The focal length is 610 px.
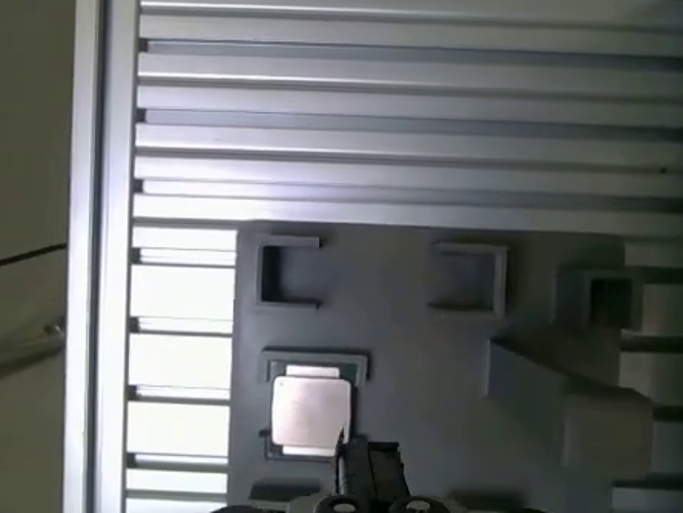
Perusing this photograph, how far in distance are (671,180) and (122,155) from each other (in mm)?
312

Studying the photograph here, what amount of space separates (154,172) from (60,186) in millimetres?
933

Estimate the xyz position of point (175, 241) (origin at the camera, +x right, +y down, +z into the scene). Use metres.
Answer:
(-0.095, -0.008, 0.344)

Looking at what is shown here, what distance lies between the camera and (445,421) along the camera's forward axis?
33.9 cm

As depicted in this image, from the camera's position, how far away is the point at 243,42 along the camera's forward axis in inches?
13.64

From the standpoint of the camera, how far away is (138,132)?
13.52 inches

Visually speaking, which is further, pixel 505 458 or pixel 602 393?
pixel 505 458

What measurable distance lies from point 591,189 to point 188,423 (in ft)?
0.872

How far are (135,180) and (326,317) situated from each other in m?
0.134

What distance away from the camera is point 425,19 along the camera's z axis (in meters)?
0.348

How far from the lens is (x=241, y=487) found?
33.6 cm

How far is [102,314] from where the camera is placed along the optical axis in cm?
34.6

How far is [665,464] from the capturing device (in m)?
0.347

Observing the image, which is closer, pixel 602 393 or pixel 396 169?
pixel 602 393

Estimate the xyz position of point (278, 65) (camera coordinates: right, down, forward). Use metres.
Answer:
(-0.036, -0.108, 0.346)

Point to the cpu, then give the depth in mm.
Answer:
[309,410], 322 mm

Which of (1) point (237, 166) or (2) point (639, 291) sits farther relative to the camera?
(1) point (237, 166)

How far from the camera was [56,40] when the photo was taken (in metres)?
1.164
